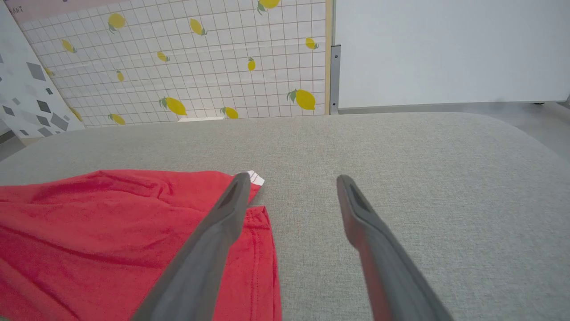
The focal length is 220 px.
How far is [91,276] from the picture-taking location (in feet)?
0.597

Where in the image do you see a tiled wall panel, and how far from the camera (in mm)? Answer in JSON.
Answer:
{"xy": [200, 63], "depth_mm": 873}

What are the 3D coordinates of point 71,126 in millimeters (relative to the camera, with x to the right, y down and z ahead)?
(-1153, -175, 1145)

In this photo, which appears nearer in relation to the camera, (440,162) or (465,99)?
(440,162)

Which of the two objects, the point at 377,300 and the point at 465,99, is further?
the point at 465,99

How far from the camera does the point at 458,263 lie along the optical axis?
18.2 centimetres

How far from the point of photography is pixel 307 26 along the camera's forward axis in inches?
30.08

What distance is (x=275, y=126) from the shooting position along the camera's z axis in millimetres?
413

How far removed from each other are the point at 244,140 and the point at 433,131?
0.306 metres

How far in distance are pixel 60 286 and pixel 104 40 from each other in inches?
40.98

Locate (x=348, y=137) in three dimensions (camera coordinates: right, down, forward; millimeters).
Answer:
(101, -35, 353)

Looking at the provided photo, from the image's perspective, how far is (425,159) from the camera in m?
0.292

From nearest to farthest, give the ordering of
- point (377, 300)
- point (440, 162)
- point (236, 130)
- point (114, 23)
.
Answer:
point (377, 300)
point (440, 162)
point (236, 130)
point (114, 23)

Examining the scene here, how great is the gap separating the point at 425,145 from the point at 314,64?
24.59 inches

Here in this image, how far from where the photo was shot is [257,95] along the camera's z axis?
93.1 centimetres

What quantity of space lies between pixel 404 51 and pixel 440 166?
81.7cm

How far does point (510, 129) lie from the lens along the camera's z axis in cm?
35.6

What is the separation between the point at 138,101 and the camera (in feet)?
3.312
